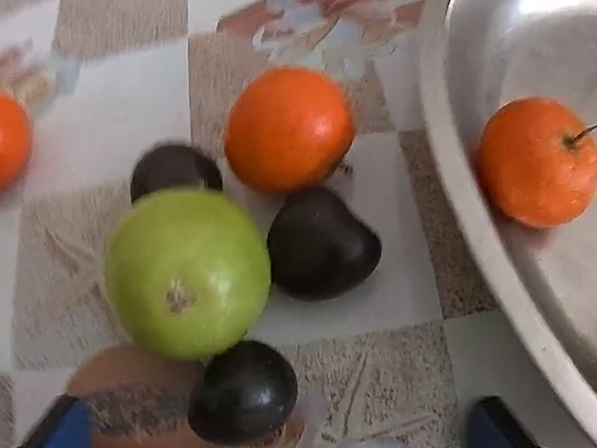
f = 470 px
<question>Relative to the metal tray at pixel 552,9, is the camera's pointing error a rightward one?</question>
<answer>no</answer>
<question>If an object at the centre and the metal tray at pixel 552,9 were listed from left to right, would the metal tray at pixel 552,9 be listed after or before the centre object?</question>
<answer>after</answer>
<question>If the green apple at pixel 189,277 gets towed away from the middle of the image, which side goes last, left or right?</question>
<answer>right</answer>
